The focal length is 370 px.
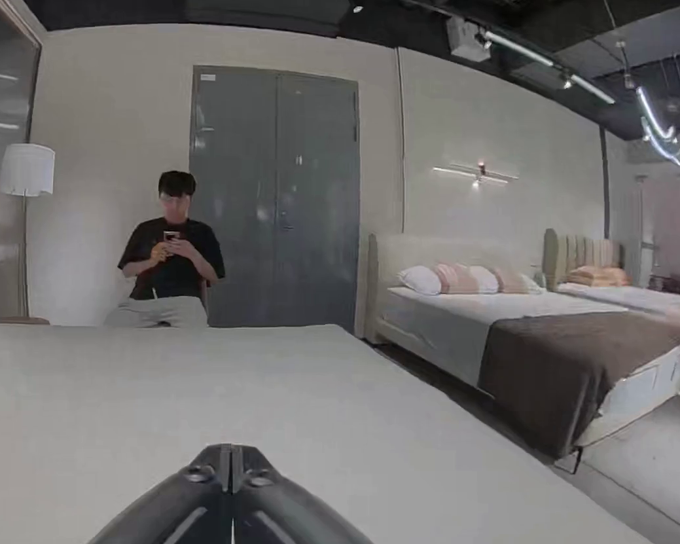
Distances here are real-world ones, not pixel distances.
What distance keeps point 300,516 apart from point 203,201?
9.758 ft

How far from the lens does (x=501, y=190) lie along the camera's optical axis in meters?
3.811

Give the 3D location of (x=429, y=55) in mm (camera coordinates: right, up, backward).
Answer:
(1024, 2173, -3420)

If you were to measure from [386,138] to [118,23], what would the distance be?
2626mm

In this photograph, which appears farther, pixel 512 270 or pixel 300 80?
pixel 512 270

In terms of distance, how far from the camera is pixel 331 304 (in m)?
3.262

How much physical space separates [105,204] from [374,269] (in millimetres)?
2279

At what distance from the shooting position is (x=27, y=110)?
2.104 metres

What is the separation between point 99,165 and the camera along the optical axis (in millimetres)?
2427

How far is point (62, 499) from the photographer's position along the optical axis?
32.6 cm

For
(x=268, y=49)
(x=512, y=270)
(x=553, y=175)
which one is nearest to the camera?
(x=268, y=49)

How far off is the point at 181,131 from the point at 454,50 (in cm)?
295.0

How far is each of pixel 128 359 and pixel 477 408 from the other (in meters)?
1.798

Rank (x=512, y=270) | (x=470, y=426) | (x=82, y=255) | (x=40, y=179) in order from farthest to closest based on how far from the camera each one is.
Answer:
1. (x=512, y=270)
2. (x=82, y=255)
3. (x=40, y=179)
4. (x=470, y=426)

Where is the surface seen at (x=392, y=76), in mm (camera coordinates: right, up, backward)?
(587, 1853, -3303)

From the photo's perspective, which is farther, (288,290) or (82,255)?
(288,290)

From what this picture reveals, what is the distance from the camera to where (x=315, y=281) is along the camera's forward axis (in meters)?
3.188

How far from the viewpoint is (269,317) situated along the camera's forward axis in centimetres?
306.3

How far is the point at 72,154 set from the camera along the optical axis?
2.332m

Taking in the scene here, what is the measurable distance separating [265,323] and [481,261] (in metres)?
2.105

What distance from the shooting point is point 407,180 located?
134.05 inches

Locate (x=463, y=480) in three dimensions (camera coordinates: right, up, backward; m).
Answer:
(0.214, -0.320, -0.523)

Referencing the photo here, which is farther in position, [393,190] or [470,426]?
[393,190]
